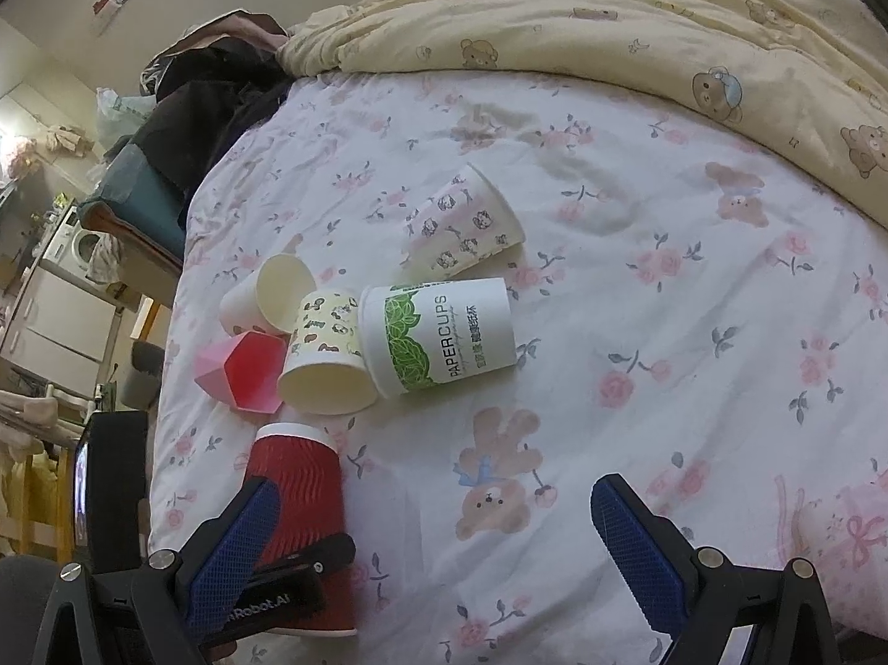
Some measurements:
<question>If the green-and-white paper cup at (427, 334) were slid to the red ribbed paper cup at (297, 457), which way would it move in the image, down or up?</question>
<answer>Down</answer>
<question>With the wrist camera held in place, toward which side should the red ribbed paper cup at (297, 457) be moved to centre it horizontally in the image?</question>
<answer>Right</answer>
<question>Is the gripper opening of 0.03 meters too narrow to fit around the green-and-white paper cup at (427, 334)?</question>
<answer>Yes</answer>
